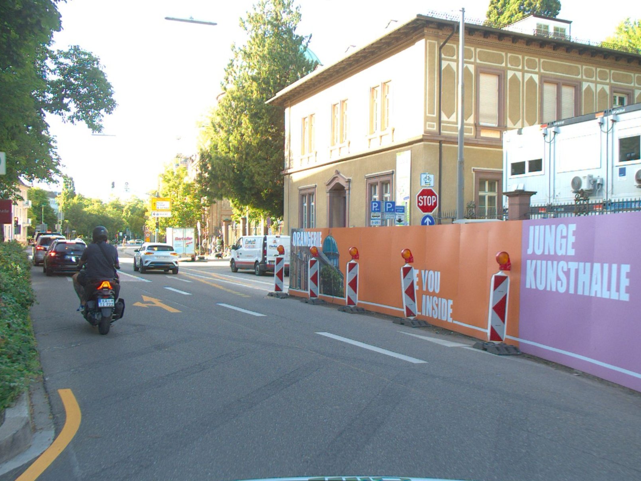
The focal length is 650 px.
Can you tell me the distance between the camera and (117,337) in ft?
32.7

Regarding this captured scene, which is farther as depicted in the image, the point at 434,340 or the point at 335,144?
the point at 335,144

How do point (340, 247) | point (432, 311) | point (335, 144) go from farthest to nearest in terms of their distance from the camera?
1. point (335, 144)
2. point (340, 247)
3. point (432, 311)

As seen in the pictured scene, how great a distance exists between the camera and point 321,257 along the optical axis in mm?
18115

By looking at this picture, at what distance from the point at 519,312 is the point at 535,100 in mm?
21633

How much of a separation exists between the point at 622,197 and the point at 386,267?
30.6ft

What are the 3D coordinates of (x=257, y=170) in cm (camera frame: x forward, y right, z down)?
(4235, -411, -439)

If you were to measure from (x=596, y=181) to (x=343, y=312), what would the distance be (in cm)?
1046

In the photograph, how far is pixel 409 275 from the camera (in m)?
13.6

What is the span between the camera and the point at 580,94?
3052 centimetres

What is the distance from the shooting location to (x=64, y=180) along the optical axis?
39.7 metres

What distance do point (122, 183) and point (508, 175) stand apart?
40.9m

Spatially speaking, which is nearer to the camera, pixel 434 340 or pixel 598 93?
pixel 434 340

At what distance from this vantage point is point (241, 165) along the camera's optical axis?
139 ft

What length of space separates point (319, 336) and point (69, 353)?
4.01 m

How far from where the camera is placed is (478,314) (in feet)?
37.6

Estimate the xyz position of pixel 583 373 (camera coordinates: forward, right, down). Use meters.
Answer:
(8.30, 3.38, 1.63)

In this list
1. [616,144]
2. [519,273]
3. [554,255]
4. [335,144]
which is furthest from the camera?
[335,144]

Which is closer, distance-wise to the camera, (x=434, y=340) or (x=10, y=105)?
(x=434, y=340)

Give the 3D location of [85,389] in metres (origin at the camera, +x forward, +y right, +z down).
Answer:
(6.47, -2.34, 1.41)

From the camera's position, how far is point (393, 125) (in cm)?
2928

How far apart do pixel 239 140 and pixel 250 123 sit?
171 cm

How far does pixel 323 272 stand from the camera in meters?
18.1
